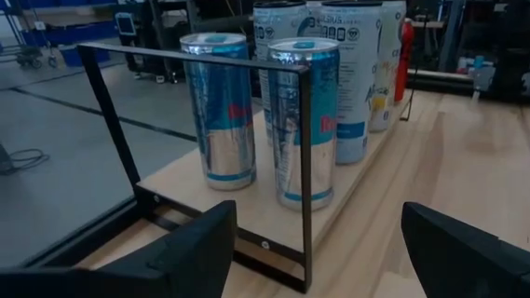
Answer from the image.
Of the tall blue canned beverage near (x=218, y=82) and the red can near (x=408, y=55), the one closer to the gripper's fingertips is the tall blue canned beverage.
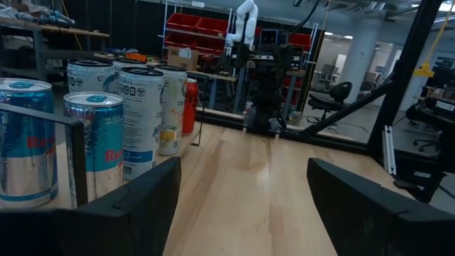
Of the can near (x=141, y=81) and the tall blue canned beverage near (x=29, y=184), the one closer to the gripper's fingertips is the can.
